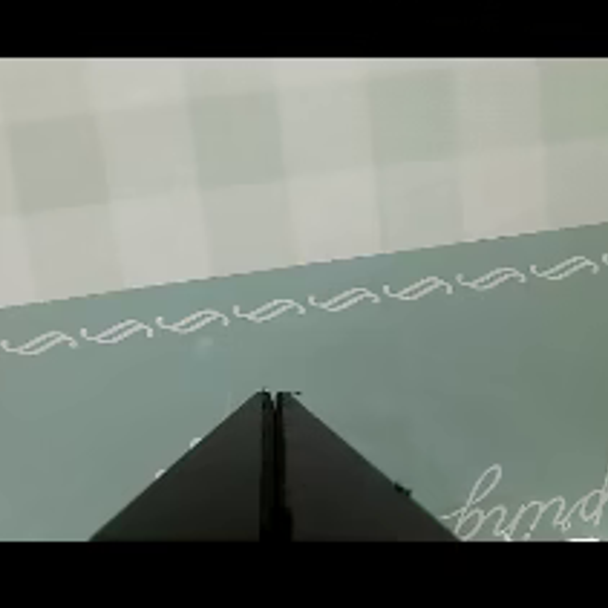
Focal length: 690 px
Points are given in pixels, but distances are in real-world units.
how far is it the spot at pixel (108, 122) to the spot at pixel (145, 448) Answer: 14.7 cm
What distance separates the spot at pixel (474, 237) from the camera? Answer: 32.1 cm
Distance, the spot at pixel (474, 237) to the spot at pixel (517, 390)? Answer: 7.7 cm
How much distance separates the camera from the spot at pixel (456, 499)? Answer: 33.8 cm
